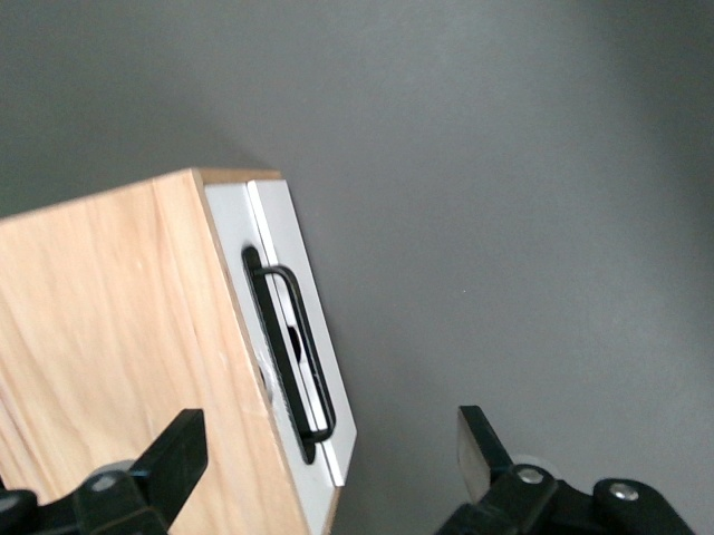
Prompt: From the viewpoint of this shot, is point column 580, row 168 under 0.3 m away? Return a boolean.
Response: false

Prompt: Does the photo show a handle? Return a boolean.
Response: true

